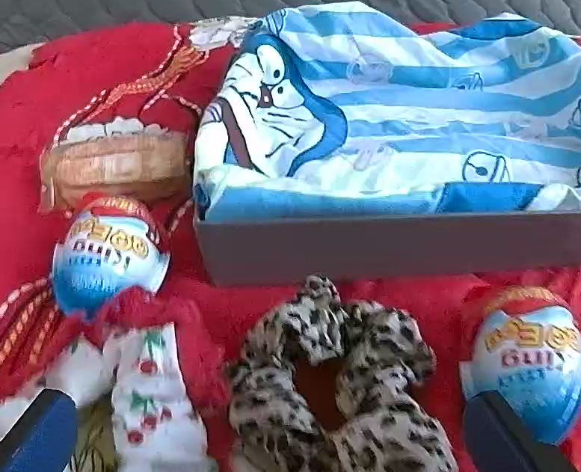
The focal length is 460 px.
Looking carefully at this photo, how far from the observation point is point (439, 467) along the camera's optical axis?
11.5cm

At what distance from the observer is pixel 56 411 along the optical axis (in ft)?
0.312

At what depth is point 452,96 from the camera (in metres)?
0.345

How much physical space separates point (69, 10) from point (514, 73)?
578 mm

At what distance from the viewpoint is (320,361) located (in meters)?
0.165

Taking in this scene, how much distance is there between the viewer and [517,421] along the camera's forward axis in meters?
0.087

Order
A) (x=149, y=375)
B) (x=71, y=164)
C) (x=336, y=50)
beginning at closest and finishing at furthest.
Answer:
1. (x=149, y=375)
2. (x=71, y=164)
3. (x=336, y=50)

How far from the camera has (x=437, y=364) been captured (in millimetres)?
176

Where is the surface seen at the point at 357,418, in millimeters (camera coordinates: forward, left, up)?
(135, -21, -56)

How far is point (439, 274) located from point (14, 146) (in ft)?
0.956

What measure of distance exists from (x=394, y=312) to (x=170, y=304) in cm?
8.2

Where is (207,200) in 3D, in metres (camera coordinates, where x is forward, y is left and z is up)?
(0.194, 0.035, 0.015)

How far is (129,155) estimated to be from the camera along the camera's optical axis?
0.255m

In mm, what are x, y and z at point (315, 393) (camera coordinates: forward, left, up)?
(165, -9, -58)

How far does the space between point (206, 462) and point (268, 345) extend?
0.046m

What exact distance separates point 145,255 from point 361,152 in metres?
0.142

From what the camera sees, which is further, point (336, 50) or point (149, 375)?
point (336, 50)

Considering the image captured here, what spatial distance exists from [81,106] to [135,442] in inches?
11.19

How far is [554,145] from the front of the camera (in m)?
0.295

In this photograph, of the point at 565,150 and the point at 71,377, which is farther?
the point at 565,150

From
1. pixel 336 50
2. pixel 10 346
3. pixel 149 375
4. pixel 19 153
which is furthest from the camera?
pixel 336 50

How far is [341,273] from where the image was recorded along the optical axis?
213 millimetres

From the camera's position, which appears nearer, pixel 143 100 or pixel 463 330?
pixel 463 330
